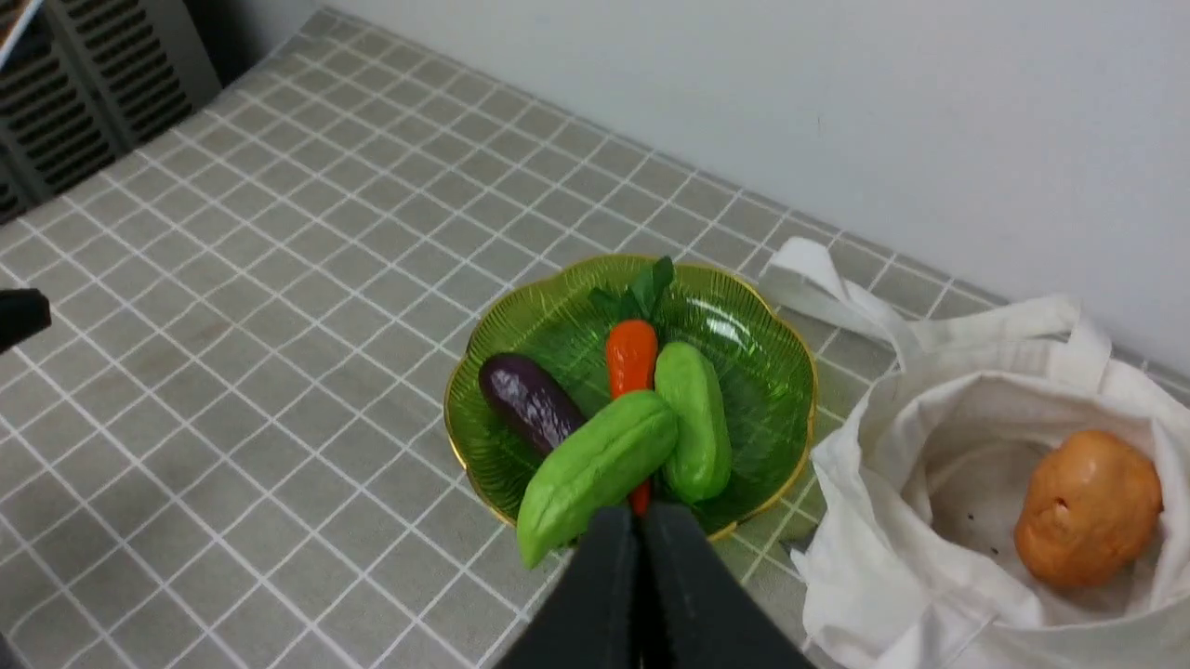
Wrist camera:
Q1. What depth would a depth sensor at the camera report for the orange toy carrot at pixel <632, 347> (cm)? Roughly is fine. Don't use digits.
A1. Fifty-nine centimetres

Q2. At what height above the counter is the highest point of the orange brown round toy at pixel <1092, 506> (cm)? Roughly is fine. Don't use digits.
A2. Ten centimetres

